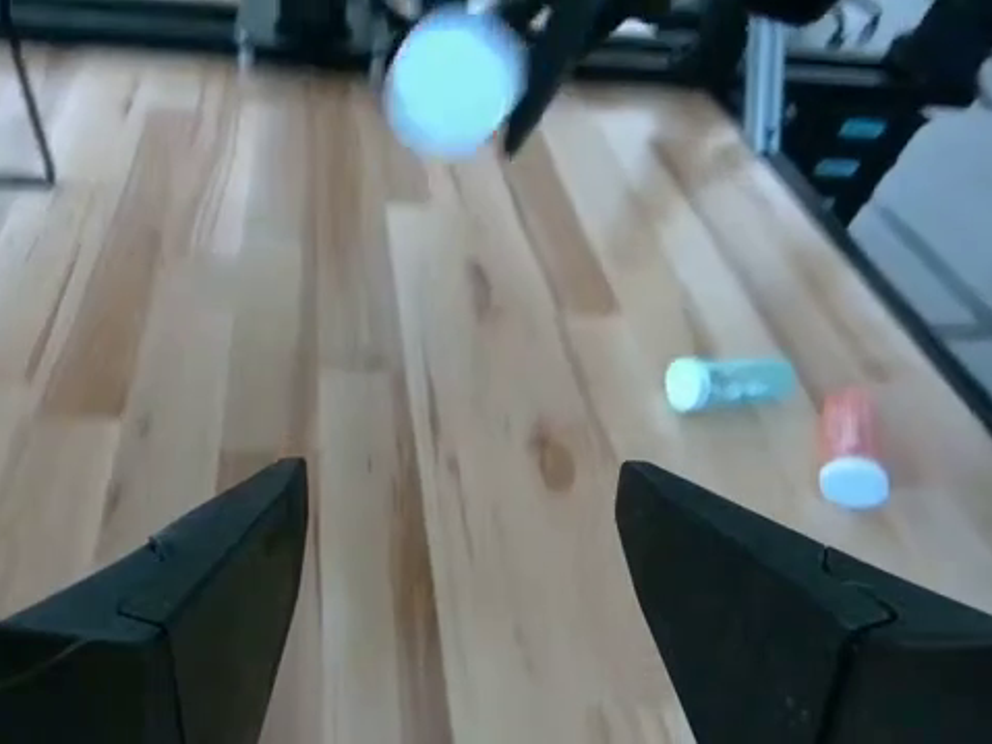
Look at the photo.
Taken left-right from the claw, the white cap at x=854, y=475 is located 190 millimetres to the right.
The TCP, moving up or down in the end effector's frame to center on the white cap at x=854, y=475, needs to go 91 millimetres down.
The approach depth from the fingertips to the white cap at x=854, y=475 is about 175 millimetres.
